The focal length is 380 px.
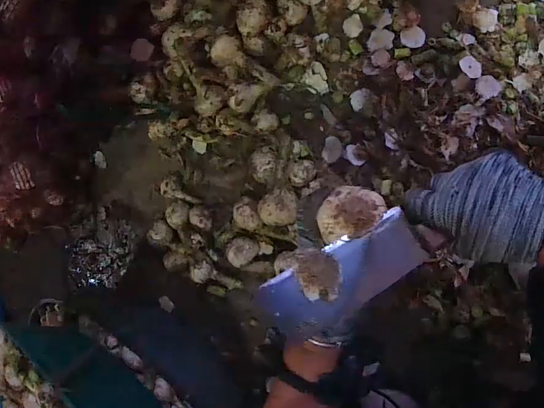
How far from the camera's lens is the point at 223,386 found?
83.7 centimetres

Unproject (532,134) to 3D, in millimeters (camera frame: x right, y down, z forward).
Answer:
(354, -91, 418)

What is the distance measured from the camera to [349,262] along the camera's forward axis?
281 mm

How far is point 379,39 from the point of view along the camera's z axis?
0.508 metres

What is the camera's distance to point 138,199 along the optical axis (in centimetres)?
76.2

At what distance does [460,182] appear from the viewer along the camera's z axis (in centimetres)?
26.2

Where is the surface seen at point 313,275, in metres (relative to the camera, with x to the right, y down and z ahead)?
(0.028, 0.051, 0.269)

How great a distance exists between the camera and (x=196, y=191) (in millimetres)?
683

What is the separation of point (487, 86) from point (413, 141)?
5.36 inches

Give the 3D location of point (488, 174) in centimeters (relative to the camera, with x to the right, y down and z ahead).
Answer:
(16.6, -2.0, 25.5)

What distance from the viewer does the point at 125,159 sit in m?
0.756

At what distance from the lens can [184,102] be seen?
0.567 metres

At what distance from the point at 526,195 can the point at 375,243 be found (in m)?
0.128

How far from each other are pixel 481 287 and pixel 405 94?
33.2 cm

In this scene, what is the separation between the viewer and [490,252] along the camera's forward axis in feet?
0.854
